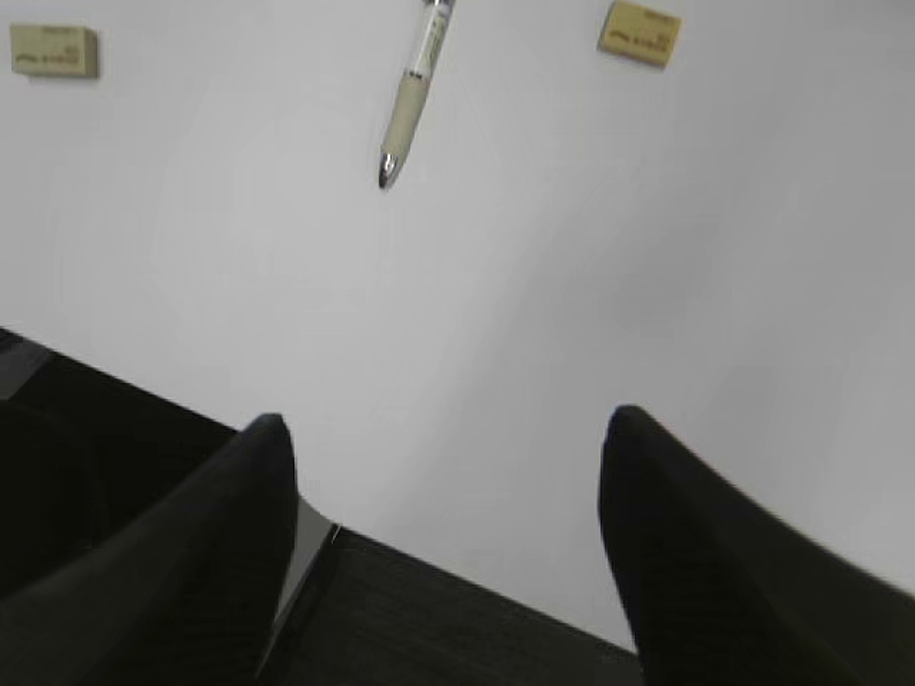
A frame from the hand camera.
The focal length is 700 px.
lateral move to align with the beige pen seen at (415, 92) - Left: 1.3 cm
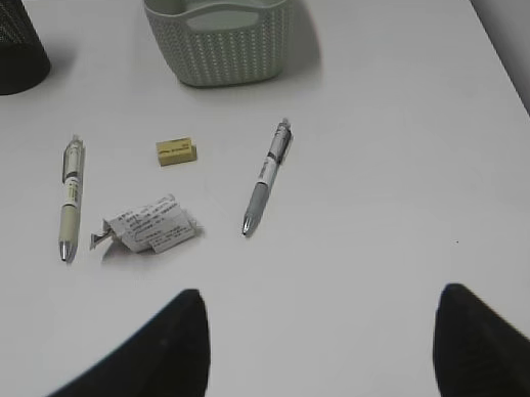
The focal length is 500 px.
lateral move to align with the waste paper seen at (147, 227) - Left: 13.0 cm
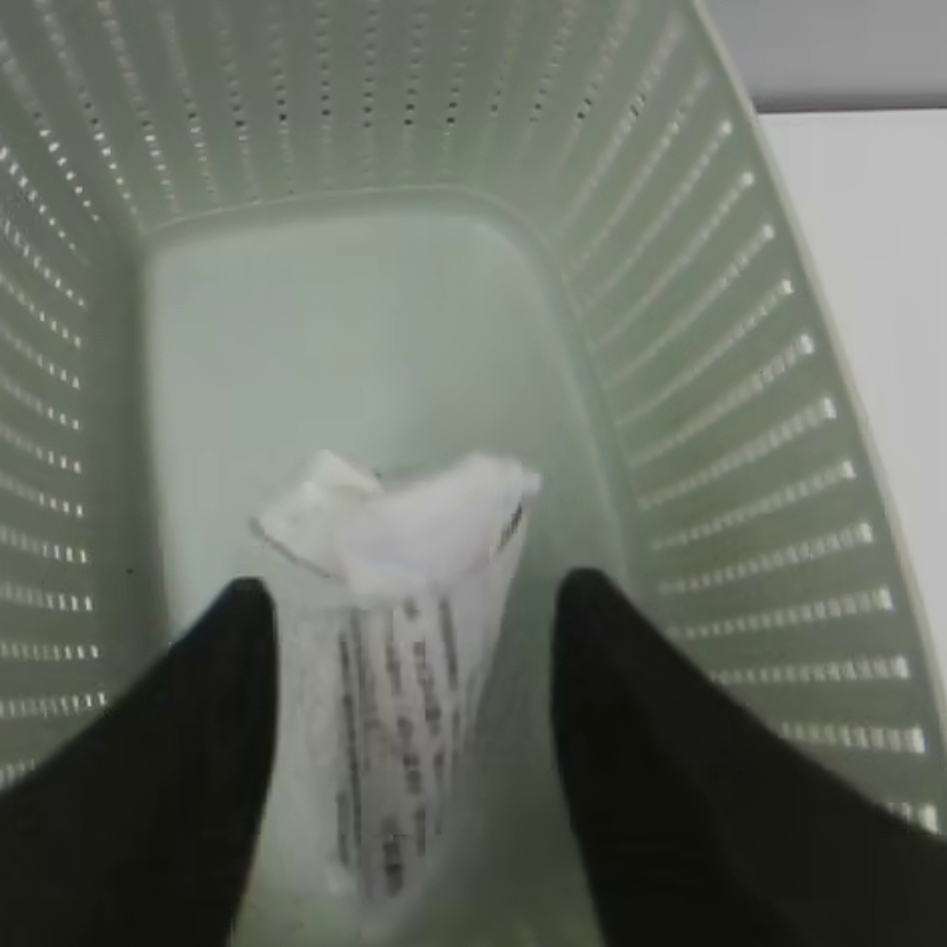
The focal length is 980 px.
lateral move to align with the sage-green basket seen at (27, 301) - Left: 7.4 cm
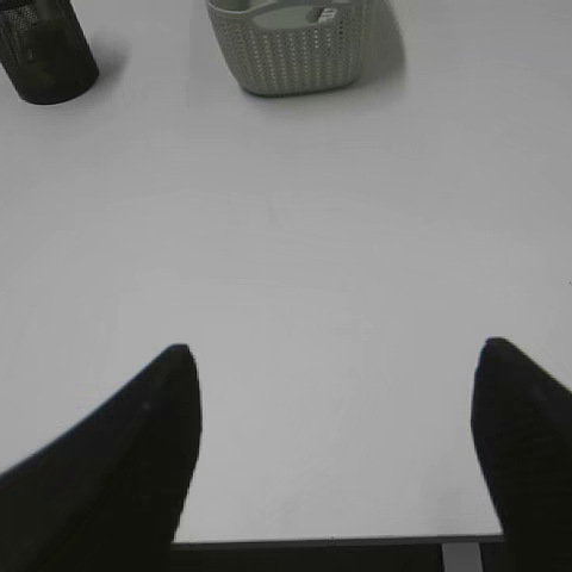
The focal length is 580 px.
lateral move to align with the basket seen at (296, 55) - Left: 2.8 cm
